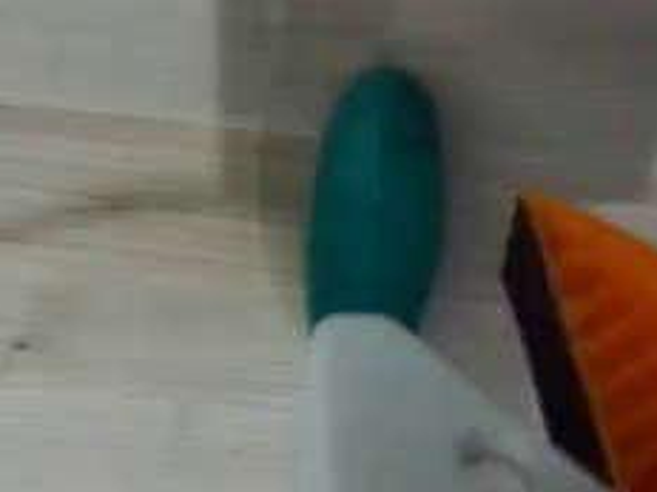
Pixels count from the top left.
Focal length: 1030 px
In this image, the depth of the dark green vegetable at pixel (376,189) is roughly 23.0 cm.
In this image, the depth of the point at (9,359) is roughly 27.3 cm.
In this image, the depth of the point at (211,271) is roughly 26.6 cm.
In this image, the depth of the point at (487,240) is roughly 26.7 cm.
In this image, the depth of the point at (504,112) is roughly 25.2 cm.
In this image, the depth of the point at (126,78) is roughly 24.1 cm.
